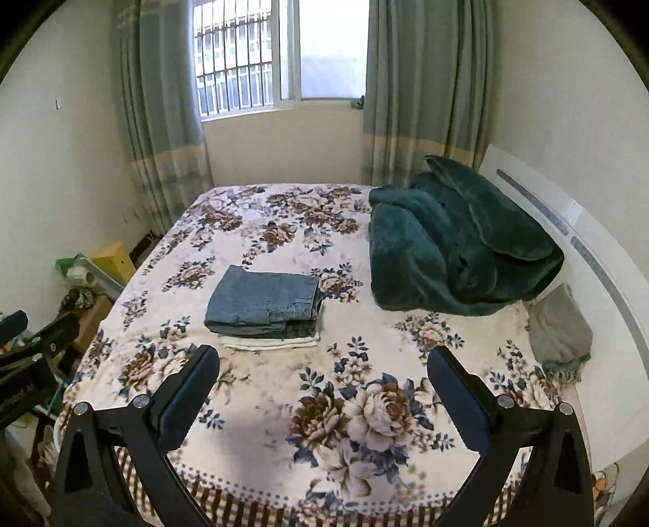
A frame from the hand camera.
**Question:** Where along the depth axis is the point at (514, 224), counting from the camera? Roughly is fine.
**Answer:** 82 cm

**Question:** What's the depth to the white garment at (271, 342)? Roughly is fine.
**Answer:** 75 cm

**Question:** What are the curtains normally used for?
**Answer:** Covering the window to block light

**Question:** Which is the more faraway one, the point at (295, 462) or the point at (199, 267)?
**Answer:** the point at (199, 267)

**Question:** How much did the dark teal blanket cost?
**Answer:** The photo can't show what the blanket cost.

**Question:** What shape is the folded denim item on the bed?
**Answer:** Roughly rectangular

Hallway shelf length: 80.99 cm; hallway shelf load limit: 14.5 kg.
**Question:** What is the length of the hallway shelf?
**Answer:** The hallway shelf is 80.99 cm long.

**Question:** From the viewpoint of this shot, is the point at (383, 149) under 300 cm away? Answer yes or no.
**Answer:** yes

